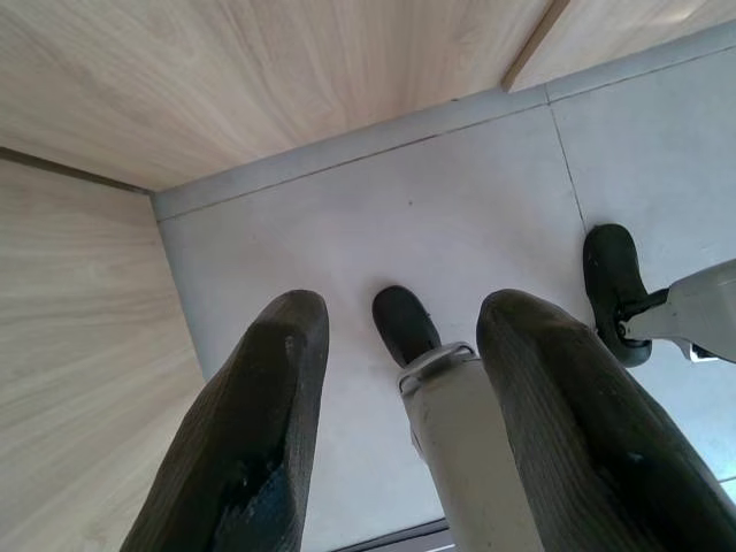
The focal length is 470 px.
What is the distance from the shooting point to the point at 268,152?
2.012 ft

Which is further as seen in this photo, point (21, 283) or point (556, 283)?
point (556, 283)

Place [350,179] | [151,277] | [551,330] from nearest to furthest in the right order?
[551,330]
[151,277]
[350,179]

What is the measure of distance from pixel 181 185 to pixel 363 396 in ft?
1.316

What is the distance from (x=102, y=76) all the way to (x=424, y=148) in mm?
420

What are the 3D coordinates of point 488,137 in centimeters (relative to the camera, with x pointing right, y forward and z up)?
(16.2, 65.3, 19.2)

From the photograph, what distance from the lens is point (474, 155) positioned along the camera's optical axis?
65.5 centimetres

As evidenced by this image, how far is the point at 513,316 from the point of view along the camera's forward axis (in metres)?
0.085

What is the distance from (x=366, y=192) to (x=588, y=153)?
1.036 feet

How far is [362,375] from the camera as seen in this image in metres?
0.680

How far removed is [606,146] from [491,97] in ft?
0.576

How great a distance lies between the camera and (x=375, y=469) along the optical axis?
685 mm

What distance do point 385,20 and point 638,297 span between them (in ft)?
1.553

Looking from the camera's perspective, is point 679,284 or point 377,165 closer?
point 679,284

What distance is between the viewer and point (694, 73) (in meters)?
0.643

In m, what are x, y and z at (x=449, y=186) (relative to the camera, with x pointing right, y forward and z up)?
(0.108, 0.658, 0.124)

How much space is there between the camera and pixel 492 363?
3.76 inches

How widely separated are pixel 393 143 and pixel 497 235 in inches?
7.67

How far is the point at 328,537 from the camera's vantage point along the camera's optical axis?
69.3 cm

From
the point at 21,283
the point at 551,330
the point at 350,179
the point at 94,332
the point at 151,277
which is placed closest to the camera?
the point at 551,330

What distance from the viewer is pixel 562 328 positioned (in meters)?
0.075

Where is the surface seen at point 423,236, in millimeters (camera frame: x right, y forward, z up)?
(73, 664, 54)

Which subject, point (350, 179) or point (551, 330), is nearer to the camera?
point (551, 330)
